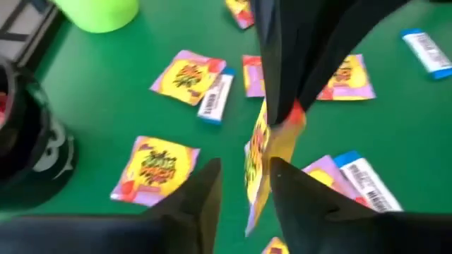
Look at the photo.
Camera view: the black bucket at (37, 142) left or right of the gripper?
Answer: Left.
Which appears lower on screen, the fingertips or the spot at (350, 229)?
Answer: The spot at (350, 229).
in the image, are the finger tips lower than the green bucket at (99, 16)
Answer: Yes.
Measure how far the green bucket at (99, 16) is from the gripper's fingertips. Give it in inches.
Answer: 13.8in.
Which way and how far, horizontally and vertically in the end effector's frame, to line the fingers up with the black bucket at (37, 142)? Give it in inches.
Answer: Left by 6.9in / down by 0.9in.
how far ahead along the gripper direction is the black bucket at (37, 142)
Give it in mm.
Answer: 84mm.
